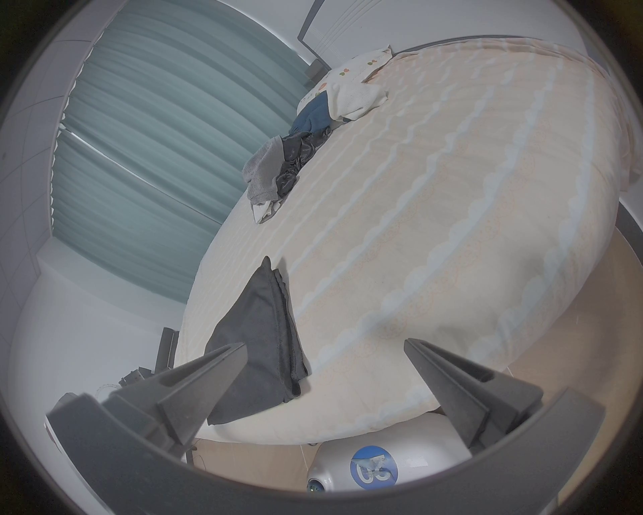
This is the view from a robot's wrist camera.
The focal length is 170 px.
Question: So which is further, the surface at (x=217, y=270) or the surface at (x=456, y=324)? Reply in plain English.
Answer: That's the surface at (x=217, y=270).

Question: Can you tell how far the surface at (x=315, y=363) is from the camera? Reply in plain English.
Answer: About 17.1 centimeters.

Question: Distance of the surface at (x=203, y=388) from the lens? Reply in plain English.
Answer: I'd estimate 5.3 centimeters.

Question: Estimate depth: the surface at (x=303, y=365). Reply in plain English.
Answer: About 17.9 centimeters from the camera.

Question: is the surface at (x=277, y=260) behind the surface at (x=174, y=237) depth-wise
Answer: No

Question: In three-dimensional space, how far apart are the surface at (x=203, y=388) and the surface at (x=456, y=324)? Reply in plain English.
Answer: They're about 15.5 centimeters apart.

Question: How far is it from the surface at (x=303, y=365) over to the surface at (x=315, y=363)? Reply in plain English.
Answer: It comes to 1.8 centimeters.

